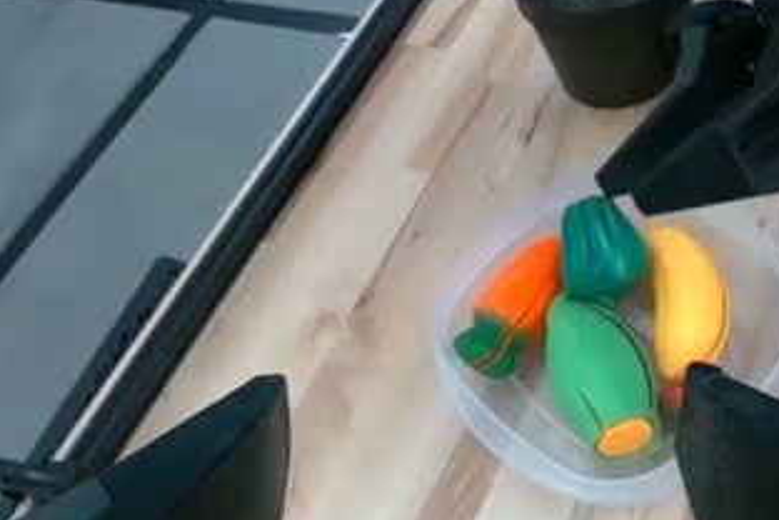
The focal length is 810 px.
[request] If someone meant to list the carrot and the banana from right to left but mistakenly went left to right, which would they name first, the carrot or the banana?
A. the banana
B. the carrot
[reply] B
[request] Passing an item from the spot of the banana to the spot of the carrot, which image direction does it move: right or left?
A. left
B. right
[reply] A
